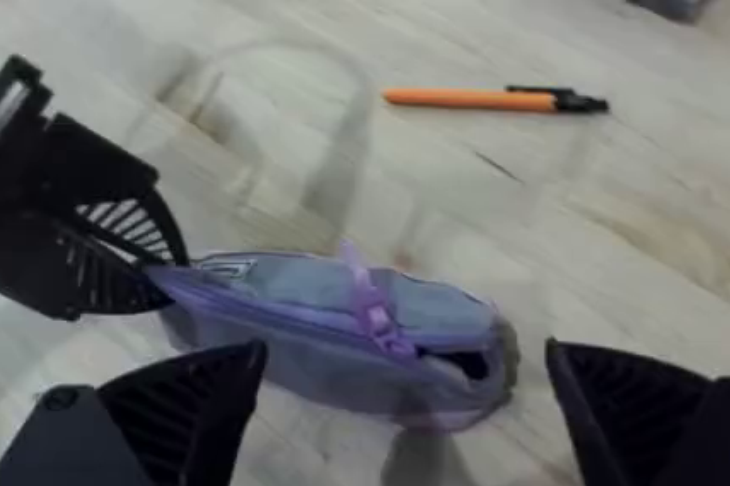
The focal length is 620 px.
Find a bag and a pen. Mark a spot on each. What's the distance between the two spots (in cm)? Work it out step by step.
Bag: pixel (391, 348), depth ~ 29.1 cm
Pen: pixel (521, 99), depth ~ 39.6 cm
Offset across the image ~ 17.0 cm
Depth offset = 39.6 - 29.1 = 10.5 cm
Straight-line distance = sqrt(offset across the image**2 + depth offset**2) = sqrt(17.0**2 + 10.5**2) = 20.0 cm
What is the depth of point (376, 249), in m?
0.407
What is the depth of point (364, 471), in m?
0.381
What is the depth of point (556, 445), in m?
0.359
